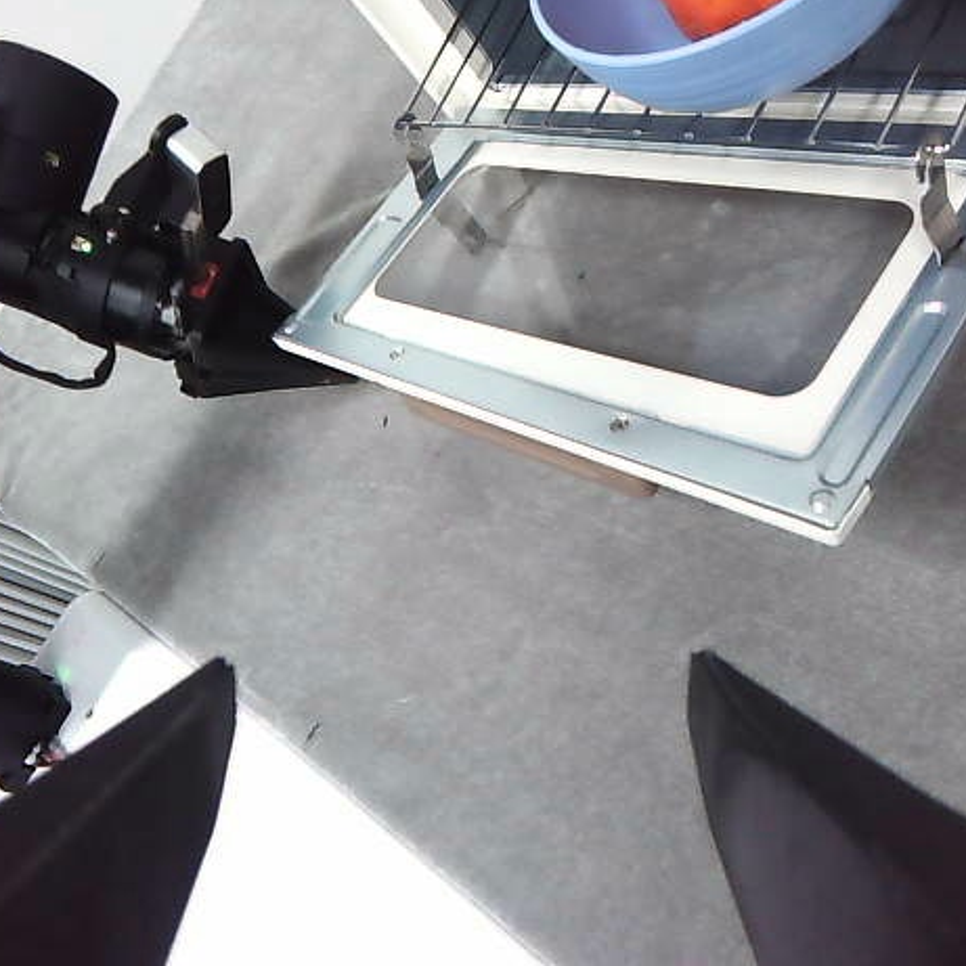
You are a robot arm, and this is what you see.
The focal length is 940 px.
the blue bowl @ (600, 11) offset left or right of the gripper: Right: 0.051m
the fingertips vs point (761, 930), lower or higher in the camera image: Higher
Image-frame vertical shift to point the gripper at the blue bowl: Up
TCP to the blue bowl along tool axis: 0.269m
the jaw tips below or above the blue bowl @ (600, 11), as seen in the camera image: Below
